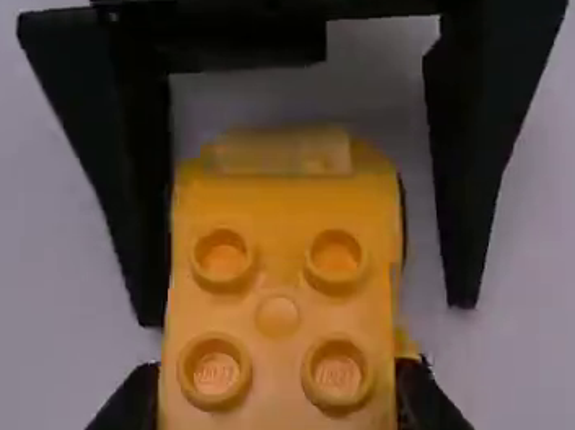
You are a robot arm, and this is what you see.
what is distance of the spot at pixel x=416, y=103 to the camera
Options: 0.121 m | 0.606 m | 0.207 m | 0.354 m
0.207 m
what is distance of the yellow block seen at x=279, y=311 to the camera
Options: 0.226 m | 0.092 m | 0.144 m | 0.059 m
0.092 m
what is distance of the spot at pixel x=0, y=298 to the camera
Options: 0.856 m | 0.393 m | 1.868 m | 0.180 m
0.180 m
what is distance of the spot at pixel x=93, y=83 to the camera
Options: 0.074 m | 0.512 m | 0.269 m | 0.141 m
0.141 m
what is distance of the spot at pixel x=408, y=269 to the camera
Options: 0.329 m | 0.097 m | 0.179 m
0.179 m
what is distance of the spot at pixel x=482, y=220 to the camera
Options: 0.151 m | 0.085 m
0.151 m
